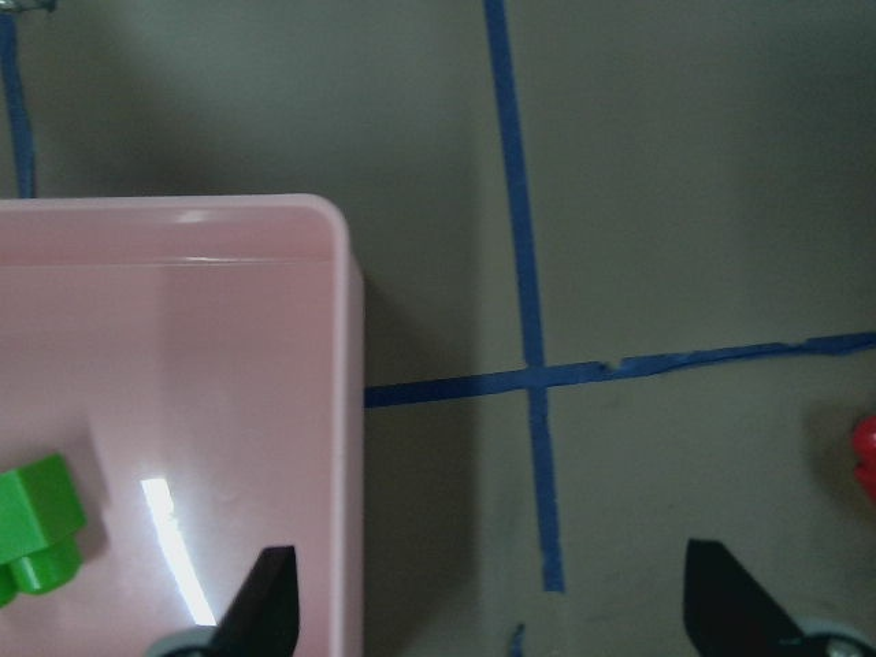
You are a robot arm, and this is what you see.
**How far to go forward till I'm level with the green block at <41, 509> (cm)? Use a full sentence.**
Along where the gripper points, the separation between its tips and the green block at <41, 509> is 11.7 cm.

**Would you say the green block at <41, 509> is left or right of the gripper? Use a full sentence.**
The side of the gripper that the green block at <41, 509> is on is the left.

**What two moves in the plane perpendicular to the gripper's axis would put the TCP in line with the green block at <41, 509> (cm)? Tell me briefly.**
Shift 19.1 cm to the left and 3.5 cm down.

